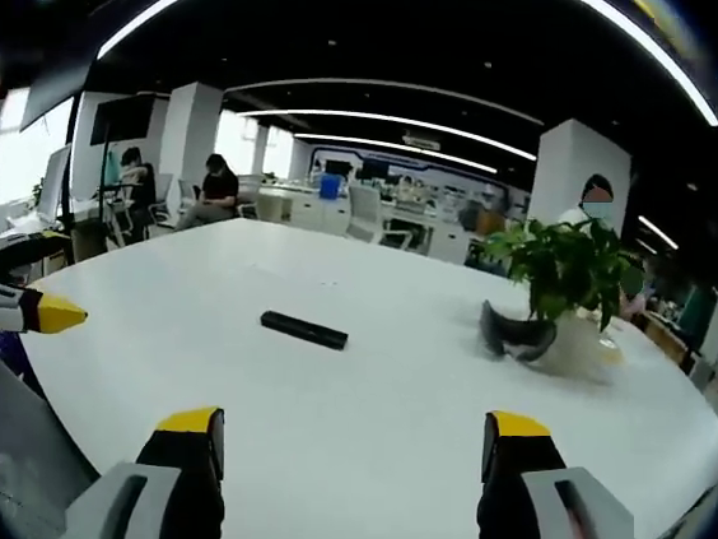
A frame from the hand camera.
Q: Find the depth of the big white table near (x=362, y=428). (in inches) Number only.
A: 10.3
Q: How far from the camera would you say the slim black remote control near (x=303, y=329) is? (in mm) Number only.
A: 418
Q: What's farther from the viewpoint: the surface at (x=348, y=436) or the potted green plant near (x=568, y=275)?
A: potted green plant near (x=568, y=275)
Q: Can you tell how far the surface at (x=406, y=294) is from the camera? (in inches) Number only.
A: 26.6
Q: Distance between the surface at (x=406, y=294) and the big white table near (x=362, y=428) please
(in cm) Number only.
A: 44.6
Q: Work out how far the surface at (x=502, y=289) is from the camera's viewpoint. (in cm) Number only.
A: 89.6
